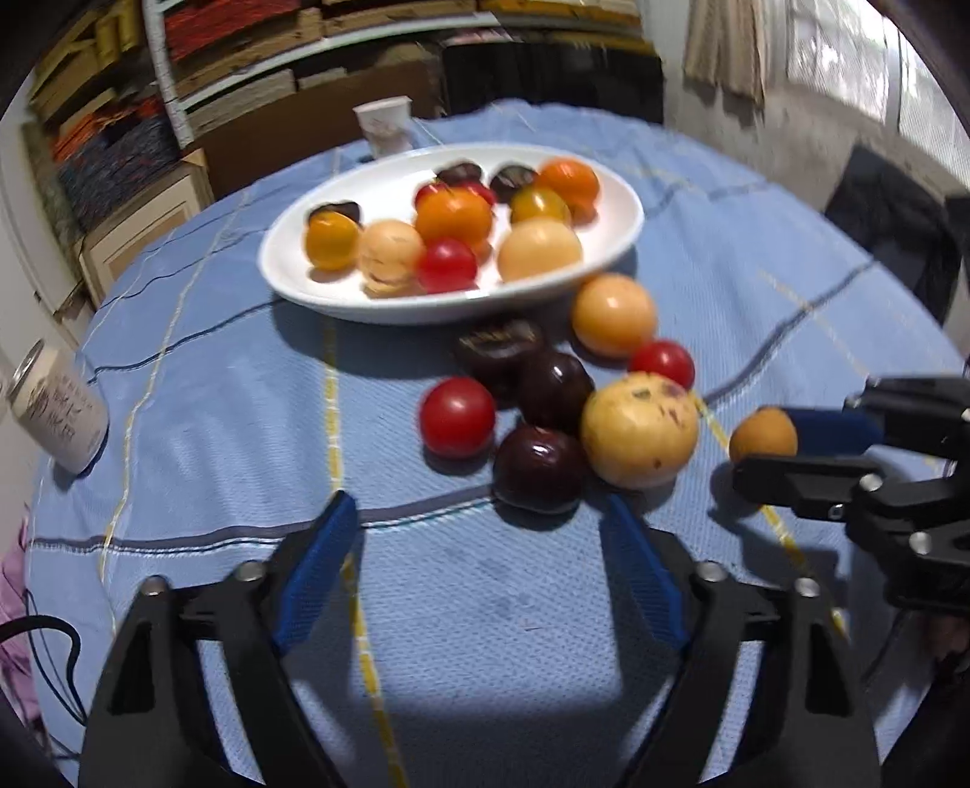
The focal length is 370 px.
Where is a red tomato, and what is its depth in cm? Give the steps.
Pixel: (456, 419)
Edges: (457, 377), (457, 459)
Span in pixels = 459 − 377 = 82 px
Actual span ≈ 2.9 cm
Distance = focal length × actual span ÷ span in pixels = 370 × 2.9 ÷ 82 = 13.1 cm
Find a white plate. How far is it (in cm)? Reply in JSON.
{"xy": [385, 187], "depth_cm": 28.4}
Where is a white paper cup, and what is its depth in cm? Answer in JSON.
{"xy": [385, 121], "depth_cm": 36.0}
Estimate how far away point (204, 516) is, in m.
0.130
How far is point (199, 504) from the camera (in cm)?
13.4
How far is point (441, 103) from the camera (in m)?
0.998
